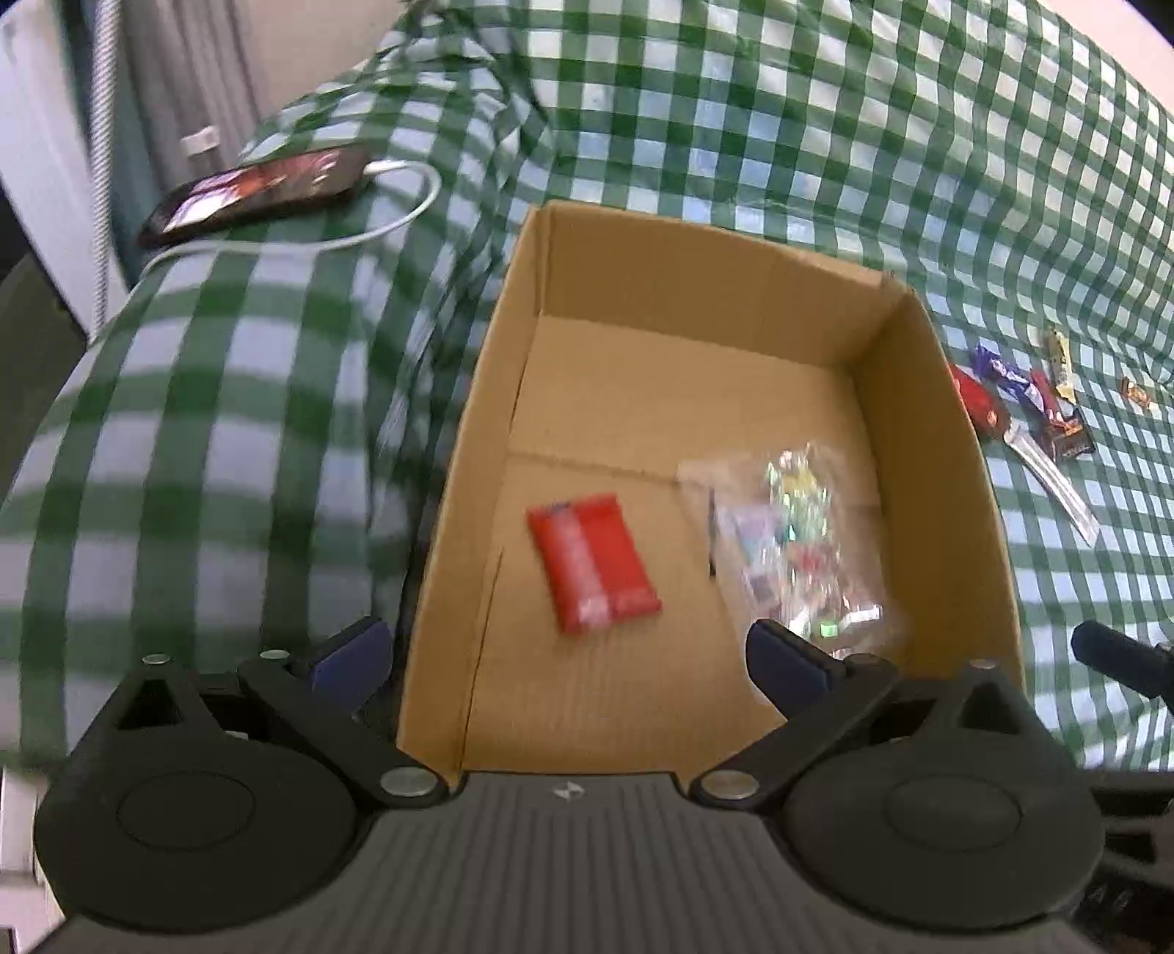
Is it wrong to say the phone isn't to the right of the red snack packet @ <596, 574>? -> no
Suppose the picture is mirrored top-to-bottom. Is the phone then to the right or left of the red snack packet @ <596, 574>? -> left
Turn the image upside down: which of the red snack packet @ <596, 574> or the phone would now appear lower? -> the phone
